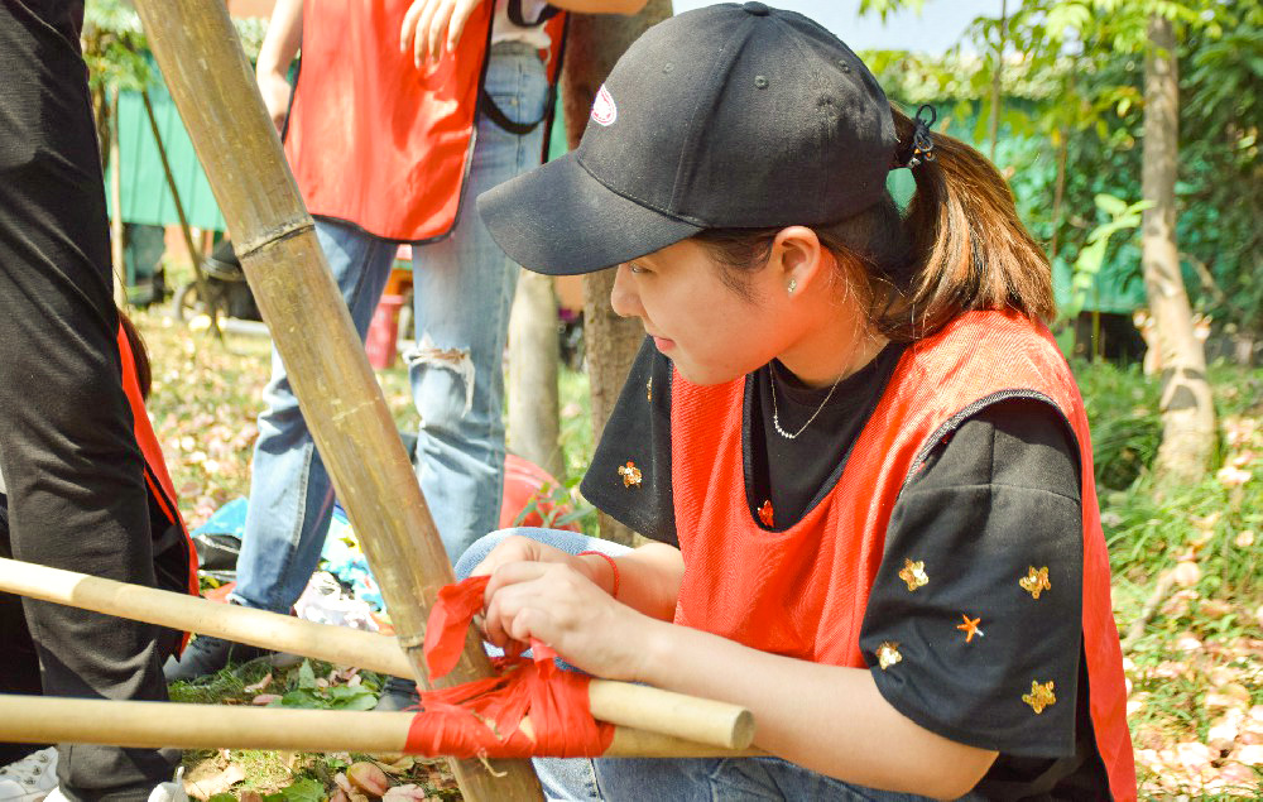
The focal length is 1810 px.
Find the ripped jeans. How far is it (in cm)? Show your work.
Pixel: (435, 366)
Edge pixels: (288, 609), (541, 63)
Apparent span = √((541 − 288)² + (609 − 63)²) = 602 px
Actual span ≈ 85.3 cm
Depth = focal length × actual span / apparent span = 1810 × 85.3 / 602 = 256.5 cm
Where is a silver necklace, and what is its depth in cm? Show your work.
Pixel: (778, 412)
Edge pixels: (772, 412), (832, 395)
Apparent span = √((832 − 772)² + (412 − 395)²) = 62 px
Actual span ≈ 6.6 cm
Depth = focal length × actual span / apparent span = 1810 × 6.6 / 62 = 192.7 cm
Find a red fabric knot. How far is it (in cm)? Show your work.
Pixel: (500, 695)
Edge pixels: (424, 649), (601, 753)
Apparent span = √((601 − 424)² + (753 − 649)²) = 205 px
Actual span ≈ 19.0 cm
Depth = focal length × actual span / apparent span = 1810 × 19.0 / 205 = 167.8 cm
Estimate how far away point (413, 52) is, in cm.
248.1
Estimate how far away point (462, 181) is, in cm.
250.3
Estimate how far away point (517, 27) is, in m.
2.510
